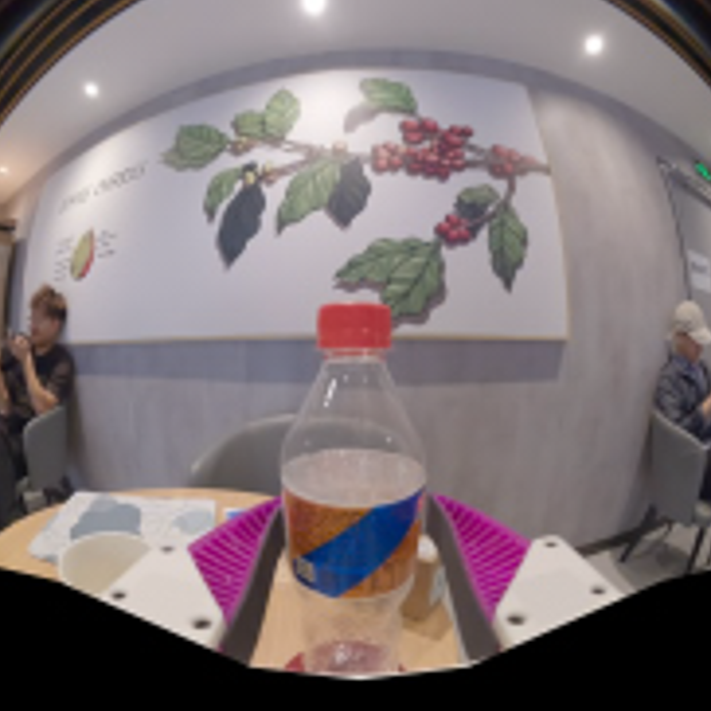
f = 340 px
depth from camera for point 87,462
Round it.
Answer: 138 cm
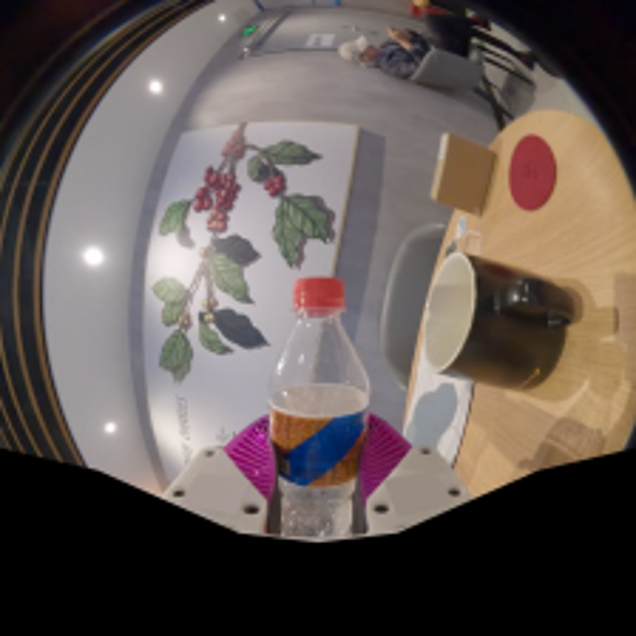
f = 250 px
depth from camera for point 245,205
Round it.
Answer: 121 cm
